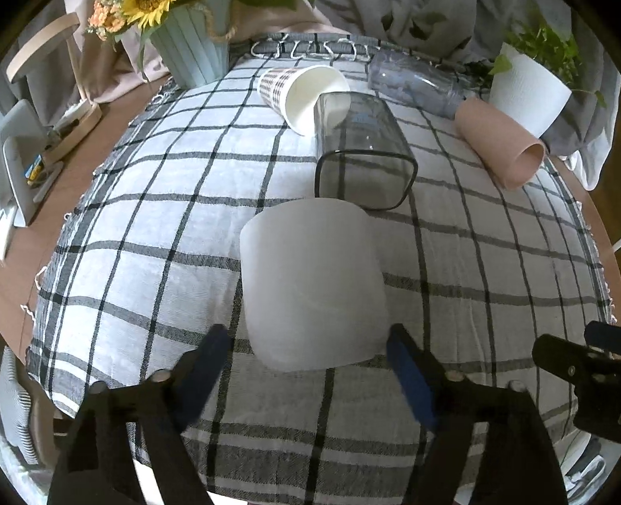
Q: Range to the point at column 265, row 194 (centimeters)? Format: JSON
A: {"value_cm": 18.1}
Q: Range to the point at column 229, row 169 (centimeters)? Format: JSON
A: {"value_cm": 19.5}
Q: Range to the point at column 167, row 200 (centimeters)? Format: JSON
A: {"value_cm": 18.0}
Q: Range to the point at column 188, row 310 (centimeters)? Format: JSON
A: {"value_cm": 13.8}
Q: Range to the point at column 191, row 148 (centimeters)? Format: JSON
A: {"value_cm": 21.2}
Q: Range to the point at column 464, row 165 (centimeters)? Format: JSON
A: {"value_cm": 20.9}
Q: what depth is the point at column 447, row 336 at
In centimeters, please. Format: JSON
A: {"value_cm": 13.0}
